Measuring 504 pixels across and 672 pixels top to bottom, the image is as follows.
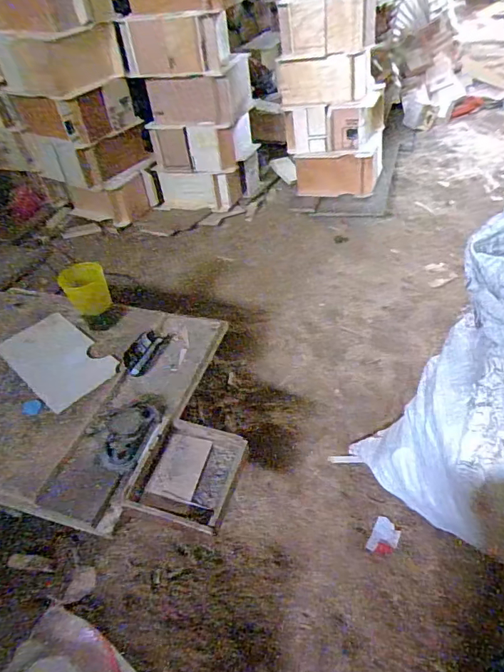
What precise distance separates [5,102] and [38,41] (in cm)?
25.6

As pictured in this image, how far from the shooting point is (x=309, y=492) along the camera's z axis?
80.7 centimetres

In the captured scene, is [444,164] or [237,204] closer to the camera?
[237,204]

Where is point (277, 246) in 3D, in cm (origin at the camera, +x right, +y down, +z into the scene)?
(7.6, -26.0, 135.9)

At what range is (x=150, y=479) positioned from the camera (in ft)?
2.156

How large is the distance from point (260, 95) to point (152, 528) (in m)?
1.399

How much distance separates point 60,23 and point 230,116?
446 mm

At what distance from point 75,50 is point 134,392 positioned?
3.047 ft

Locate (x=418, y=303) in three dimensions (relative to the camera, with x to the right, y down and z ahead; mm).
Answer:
(412, -79, 1123)

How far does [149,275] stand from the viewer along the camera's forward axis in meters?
1.244

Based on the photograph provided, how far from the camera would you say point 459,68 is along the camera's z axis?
191.3 cm

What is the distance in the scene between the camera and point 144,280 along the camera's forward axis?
4.033ft

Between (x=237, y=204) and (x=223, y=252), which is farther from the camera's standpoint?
(x=237, y=204)

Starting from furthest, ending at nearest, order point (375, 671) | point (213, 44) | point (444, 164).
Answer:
point (444, 164) → point (213, 44) → point (375, 671)

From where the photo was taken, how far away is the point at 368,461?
77.6cm

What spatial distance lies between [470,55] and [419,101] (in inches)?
18.10

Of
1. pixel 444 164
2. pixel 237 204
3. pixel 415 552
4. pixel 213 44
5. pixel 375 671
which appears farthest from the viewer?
pixel 444 164

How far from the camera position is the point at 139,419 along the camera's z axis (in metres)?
0.690

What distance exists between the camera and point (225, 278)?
1.240 m

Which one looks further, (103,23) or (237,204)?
(237,204)

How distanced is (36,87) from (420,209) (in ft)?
3.709

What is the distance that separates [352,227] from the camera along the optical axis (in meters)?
1.420

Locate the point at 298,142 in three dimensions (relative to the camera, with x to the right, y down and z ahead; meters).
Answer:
(0.138, -0.567, 1.391)
